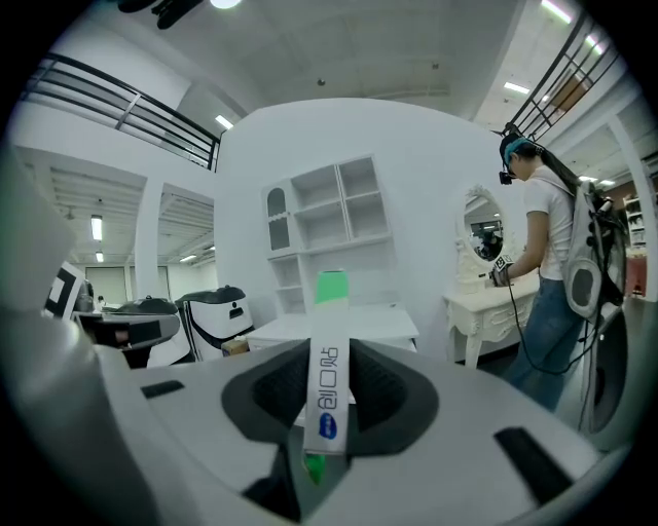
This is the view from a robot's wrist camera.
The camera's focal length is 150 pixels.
depth reading for the pack at (329, 384) ... 8 centimetres
farthest of the spot at (246, 195) and the spot at (292, 310) ... the spot at (246, 195)
further back: the spot at (370, 210) or the desk at (283, 331) ... the spot at (370, 210)
